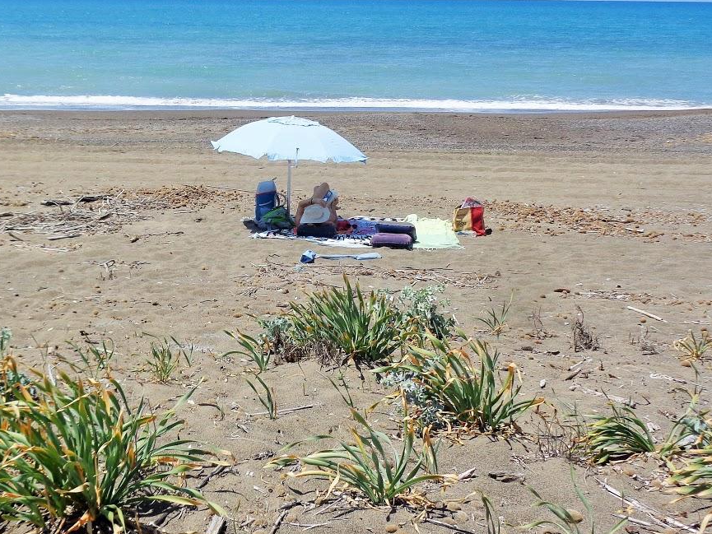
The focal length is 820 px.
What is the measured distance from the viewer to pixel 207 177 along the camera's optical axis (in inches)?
525

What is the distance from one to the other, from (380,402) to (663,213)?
28.3ft

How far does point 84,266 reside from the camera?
25.5ft

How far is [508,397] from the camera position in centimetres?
455

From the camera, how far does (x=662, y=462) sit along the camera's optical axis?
153 inches

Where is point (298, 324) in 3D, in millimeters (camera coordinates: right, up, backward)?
(-375, -362, -5255)

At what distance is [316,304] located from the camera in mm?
5427

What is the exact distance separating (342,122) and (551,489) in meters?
17.4

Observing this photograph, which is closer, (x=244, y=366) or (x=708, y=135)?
(x=244, y=366)

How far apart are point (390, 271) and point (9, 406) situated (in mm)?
5347

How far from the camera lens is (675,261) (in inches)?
350

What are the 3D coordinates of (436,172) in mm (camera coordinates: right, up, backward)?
(1388, 1674, -14516)

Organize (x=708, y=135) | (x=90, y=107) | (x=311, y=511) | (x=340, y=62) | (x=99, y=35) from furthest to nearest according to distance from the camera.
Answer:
(x=99, y=35)
(x=340, y=62)
(x=90, y=107)
(x=708, y=135)
(x=311, y=511)

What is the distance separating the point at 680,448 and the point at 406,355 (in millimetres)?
1473

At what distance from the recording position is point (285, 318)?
5.53 m

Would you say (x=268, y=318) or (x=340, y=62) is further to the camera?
(x=340, y=62)

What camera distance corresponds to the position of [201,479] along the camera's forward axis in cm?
349

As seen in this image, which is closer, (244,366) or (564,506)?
(564,506)

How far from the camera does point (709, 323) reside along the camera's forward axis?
6554 mm

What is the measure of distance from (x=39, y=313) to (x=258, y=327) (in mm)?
1775

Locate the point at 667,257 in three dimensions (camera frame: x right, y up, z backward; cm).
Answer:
(324, 12, -902)

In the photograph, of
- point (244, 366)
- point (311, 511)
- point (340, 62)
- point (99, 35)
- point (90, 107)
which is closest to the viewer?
point (311, 511)

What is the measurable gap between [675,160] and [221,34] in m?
44.8
